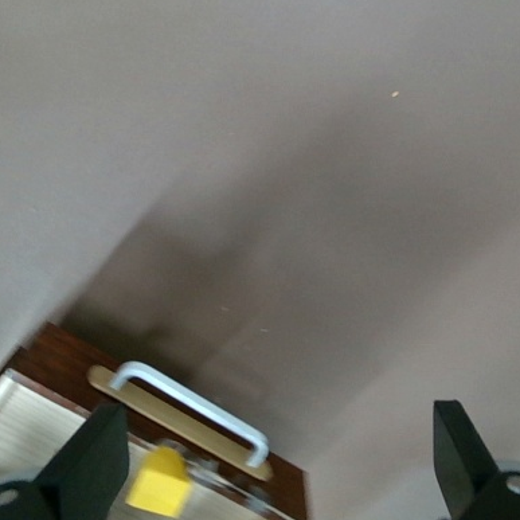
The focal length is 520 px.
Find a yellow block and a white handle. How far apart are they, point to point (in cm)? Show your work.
Yellow block: pixel (161, 483), depth ≈ 48.0 cm
White handle: pixel (132, 368), depth ≈ 47.4 cm
Gap across the image ≈ 11.1 cm
Depth gap = 48.0 − 47.4 = 0.6 cm
Total distance = √(gap across the image² + depth gap²) = √(11.1² + 0.6²) = 11.1 cm
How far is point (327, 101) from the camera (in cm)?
53.0
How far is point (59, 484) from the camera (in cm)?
11.3
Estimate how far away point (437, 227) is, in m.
0.591
